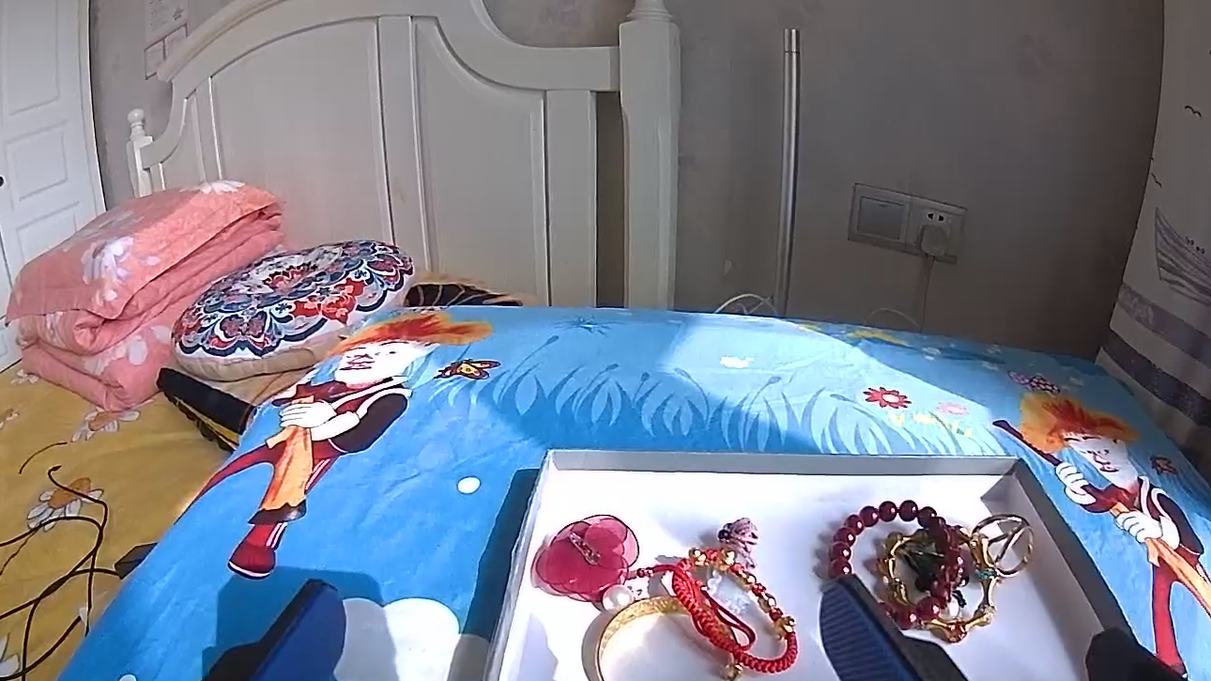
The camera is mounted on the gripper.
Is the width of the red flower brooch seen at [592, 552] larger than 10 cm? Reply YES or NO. NO.
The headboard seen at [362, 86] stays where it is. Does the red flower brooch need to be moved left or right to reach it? left
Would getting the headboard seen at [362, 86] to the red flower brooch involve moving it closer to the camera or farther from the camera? closer
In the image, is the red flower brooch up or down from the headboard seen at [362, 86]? down
